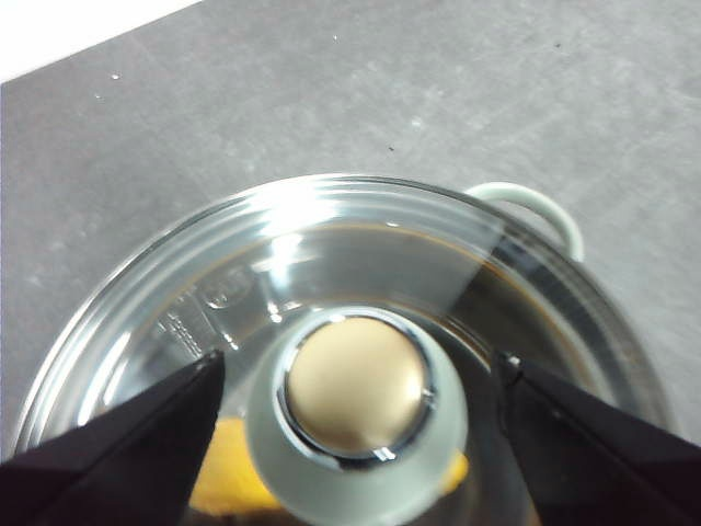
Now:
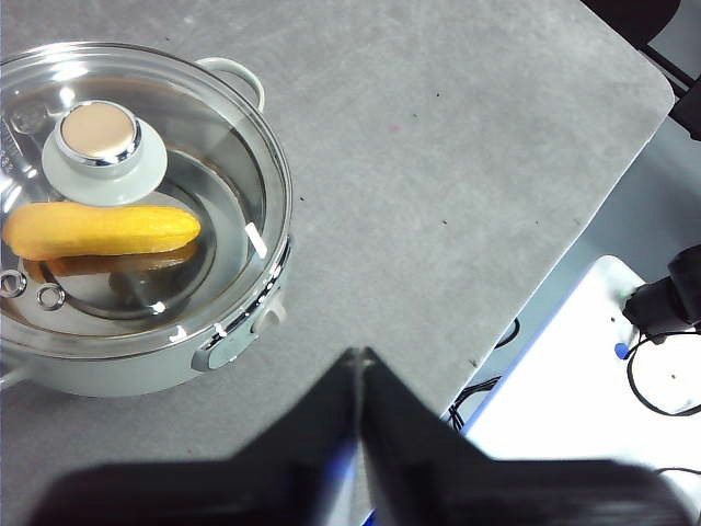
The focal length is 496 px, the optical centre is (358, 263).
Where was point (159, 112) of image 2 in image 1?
[408, 270]
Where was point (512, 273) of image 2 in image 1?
out of view
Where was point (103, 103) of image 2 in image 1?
[363, 317]
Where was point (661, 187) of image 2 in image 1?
out of view
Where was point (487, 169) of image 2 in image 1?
out of view
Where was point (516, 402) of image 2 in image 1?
out of view
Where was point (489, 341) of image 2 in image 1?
out of view
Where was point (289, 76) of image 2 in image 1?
[551, 184]
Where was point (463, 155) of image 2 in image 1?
out of view
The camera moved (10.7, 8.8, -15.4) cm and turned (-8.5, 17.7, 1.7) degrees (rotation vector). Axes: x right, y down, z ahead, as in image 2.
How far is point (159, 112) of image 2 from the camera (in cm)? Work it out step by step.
Match in image 1: (408, 270)
Lens distortion: small
With the camera's turn undone = (408, 270) rotated by (8.5, -17.7, -1.7) degrees = (252, 196)
Disparity in x = 252 − 159 = 93 px
Pixels from centre = 252 − 358 = -106 px
Depth = (focal length × move right − pixels from centre × move ahead) ÷ disparity = (496 × 10.7 − (-106) × (-15.4)) ÷ 93 = (5307.2 − 1632.4) ÷ 93 = 3674.8 ÷ 93 = 39.5 cm
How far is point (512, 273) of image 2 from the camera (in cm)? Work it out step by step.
Match in image 1: out of view, so can't triangulate
Estimated depth ≈ 56.1 cm
